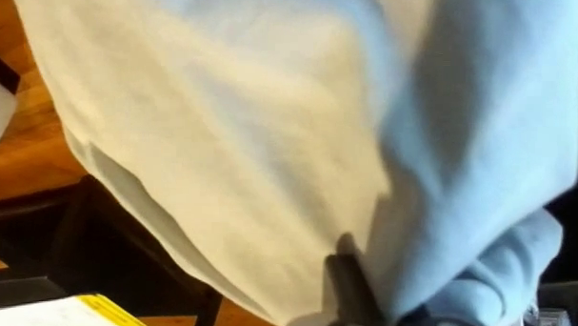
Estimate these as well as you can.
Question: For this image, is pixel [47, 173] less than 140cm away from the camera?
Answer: no

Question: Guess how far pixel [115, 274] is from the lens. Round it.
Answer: 251cm

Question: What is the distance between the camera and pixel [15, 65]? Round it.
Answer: 202cm

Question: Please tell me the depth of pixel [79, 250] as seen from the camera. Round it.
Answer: 237cm

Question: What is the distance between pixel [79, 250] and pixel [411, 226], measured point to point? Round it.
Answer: 237cm

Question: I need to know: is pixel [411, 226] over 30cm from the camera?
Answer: no

